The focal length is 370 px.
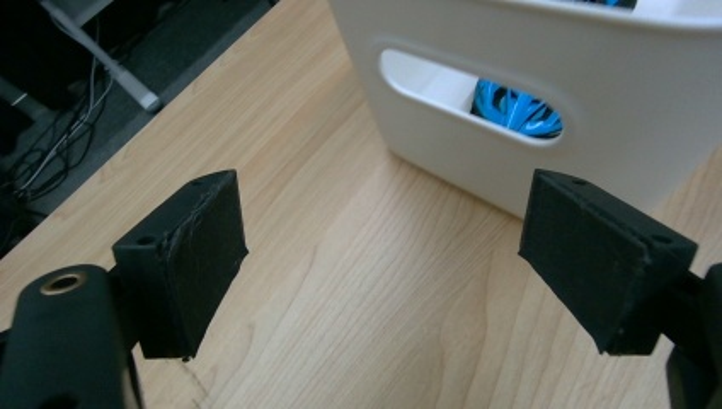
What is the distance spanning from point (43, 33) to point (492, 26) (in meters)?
1.97

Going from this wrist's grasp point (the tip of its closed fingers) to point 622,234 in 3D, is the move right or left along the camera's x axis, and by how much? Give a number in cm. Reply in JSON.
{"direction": "right", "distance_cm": 4.6}

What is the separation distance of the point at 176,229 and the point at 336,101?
0.836ft

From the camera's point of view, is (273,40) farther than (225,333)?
Yes

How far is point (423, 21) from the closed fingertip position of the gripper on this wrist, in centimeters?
6.8

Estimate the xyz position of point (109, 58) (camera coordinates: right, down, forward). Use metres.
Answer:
(-1.072, -0.622, 1.562)

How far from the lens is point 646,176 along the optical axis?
132 mm

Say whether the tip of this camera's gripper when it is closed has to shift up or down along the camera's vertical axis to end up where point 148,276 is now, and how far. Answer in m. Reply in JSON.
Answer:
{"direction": "down", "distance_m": 0.018}

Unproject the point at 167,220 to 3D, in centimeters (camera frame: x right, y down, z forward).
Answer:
(-3.8, 0.3, 7.3)

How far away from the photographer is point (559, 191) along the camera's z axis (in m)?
0.09

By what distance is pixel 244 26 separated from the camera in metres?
1.58

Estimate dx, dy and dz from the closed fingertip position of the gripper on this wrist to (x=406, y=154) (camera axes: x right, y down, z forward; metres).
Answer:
(0.024, -0.028, 0.133)

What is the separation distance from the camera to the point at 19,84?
1.50m

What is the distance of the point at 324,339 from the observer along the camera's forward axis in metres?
0.22

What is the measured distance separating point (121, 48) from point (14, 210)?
2.722ft

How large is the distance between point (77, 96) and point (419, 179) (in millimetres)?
1981

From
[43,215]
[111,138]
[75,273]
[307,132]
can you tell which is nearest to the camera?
[75,273]

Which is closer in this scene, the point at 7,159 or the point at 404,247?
the point at 404,247

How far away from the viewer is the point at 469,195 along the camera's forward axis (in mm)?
239

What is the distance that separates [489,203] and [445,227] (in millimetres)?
32

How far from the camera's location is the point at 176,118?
0.35 metres

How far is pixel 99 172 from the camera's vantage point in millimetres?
348

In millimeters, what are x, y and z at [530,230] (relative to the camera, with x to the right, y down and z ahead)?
(46, 7, 99)

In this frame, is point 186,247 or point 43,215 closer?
point 186,247

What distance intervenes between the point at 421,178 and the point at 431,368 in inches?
4.73

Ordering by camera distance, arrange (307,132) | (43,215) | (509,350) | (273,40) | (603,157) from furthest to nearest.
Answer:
(43,215) → (273,40) → (307,132) → (509,350) → (603,157)

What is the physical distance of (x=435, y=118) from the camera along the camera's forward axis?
181 mm
